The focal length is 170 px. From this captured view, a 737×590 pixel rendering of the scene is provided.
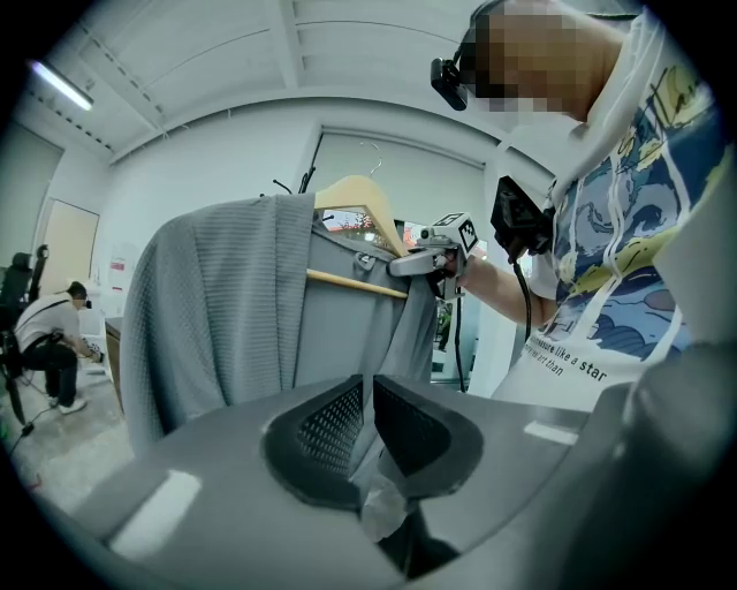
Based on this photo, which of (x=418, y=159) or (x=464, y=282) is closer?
(x=464, y=282)

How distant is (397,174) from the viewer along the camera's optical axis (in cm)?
123.5

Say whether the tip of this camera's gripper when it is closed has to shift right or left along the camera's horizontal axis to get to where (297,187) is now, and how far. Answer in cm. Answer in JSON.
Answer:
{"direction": "left", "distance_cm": 51.1}

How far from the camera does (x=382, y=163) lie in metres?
1.231

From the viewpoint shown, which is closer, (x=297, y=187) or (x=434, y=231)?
(x=434, y=231)

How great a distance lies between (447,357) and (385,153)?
6.077 ft

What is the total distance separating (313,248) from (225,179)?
1.516 metres

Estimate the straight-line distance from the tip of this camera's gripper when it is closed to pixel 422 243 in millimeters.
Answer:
283

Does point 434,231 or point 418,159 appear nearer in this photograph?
point 434,231

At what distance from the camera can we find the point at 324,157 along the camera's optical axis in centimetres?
120.7

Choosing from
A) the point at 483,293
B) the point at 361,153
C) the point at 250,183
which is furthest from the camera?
the point at 361,153

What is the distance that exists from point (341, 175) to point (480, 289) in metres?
1.335

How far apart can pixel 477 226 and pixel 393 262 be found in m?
1.403

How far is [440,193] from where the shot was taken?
4.102 ft

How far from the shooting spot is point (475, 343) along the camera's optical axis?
1444 millimetres

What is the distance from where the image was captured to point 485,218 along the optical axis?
1.270 meters

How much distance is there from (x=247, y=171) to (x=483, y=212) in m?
1.927

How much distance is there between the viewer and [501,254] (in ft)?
3.620

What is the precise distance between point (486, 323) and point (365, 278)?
1302 mm

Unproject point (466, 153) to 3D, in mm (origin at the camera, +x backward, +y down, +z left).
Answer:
(-1216, -1271, -897)

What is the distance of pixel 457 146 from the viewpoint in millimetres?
1177

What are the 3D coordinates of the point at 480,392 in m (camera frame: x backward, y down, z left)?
(-1.066, 0.748, -0.837)

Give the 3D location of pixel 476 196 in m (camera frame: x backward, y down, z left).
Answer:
(-1.273, -0.844, -0.942)

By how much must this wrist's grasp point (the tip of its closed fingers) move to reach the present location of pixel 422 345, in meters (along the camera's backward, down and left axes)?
(-0.214, 0.050, -0.096)

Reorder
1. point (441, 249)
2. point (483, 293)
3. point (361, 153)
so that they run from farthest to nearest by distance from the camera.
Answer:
1. point (361, 153)
2. point (483, 293)
3. point (441, 249)

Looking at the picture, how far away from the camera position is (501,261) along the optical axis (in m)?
1.100

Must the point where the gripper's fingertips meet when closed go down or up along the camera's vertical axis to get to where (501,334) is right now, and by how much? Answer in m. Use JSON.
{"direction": "down", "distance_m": 0.249}
